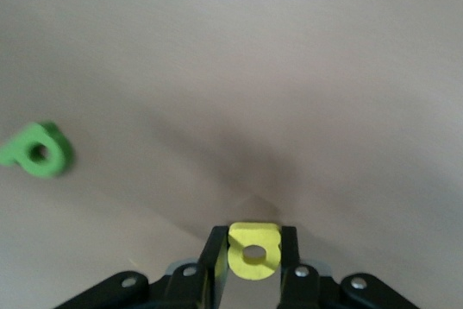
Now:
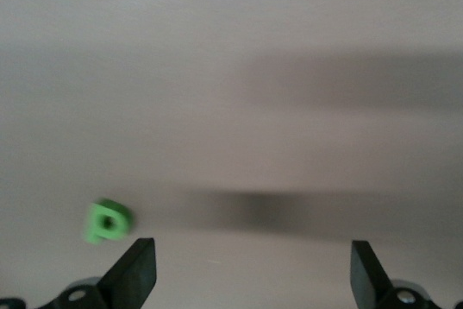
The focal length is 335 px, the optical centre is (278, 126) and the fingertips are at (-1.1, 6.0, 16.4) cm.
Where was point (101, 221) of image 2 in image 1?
[30, 148]
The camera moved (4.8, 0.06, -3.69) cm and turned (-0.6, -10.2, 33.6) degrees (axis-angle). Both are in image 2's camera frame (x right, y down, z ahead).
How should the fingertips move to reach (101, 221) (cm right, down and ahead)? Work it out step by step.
Match in image 1: (30, 148)
Lens distortion: small
Without the rotation = (30, 148) rotated by (0.6, 10.2, -33.6) degrees = (155, 247)
Disparity in x = 155 - 101 = 54 px
Pixels from centre = 155 - 278 = -123 px
Depth = (focal length * move right - pixels from centre * move ahead) / disparity = (335 * 4.8 - (-123) * (-3.69)) / 54 = (1608 - 453.87) / 54 = 1154.13 / 54 = 21.4 cm
Right of the camera = (x - centre x) * depth / focal length = (101 - 278) * 21.4 / 335 = -11.3 cm
Down from the camera = (y - centre y) * depth / focal length = (221 - 126) * 21.4 / 335 = 6.1 cm
From the fingertips = (right, down, depth) - fingertips = (-11.3, 6.1, 21.4) - (-1.1, 6.0, 16.4) = (-10.2, 0.1, 5.0) cm
Is that point where the fingertips would close? no
